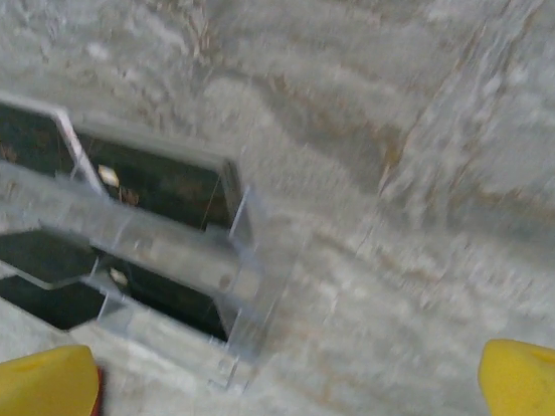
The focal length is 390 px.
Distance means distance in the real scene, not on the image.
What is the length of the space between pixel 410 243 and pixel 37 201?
1.004 ft

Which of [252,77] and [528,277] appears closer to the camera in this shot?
[528,277]

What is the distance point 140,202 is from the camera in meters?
0.202

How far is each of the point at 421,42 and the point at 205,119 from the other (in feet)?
0.558

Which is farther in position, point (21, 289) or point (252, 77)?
point (252, 77)

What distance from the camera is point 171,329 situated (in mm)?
265

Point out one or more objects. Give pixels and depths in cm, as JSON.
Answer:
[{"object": "card holder", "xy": [172, 243], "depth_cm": 28.6}, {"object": "black cards", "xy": [157, 183], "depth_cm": 18.3}]

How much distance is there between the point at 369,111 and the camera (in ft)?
0.895

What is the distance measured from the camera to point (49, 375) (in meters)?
0.078

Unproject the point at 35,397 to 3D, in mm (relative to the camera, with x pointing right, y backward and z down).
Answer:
(-46, -74, 36)

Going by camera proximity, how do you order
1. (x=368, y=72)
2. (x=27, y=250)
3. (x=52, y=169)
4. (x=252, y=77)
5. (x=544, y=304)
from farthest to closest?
(x=252, y=77) > (x=368, y=72) > (x=27, y=250) > (x=52, y=169) > (x=544, y=304)

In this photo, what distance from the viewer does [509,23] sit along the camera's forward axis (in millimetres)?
262

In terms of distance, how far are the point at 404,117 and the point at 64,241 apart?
250 millimetres

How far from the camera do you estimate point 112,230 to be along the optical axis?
1.003ft

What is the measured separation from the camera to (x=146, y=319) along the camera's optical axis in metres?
0.273

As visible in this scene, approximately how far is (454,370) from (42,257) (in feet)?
0.826

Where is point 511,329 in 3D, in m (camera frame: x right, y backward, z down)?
(0.126, -0.207, 0.065)

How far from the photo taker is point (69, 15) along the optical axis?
16.00 inches
